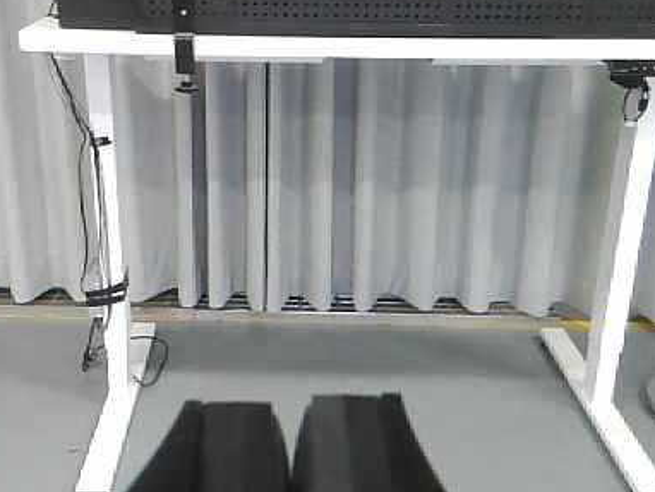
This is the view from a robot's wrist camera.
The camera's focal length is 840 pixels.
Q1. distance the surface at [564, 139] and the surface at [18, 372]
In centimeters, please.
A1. approx 142.2 centimeters

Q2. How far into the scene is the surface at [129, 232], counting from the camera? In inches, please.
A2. 85.0 inches.

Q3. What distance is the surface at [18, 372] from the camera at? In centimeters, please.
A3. The surface at [18, 372] sits about 193.2 centimeters away.

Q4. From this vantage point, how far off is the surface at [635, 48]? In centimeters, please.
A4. About 133.1 centimeters.

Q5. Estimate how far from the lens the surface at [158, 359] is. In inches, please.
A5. About 79.7 inches from the camera.

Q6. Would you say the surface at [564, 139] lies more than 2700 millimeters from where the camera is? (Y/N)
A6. N

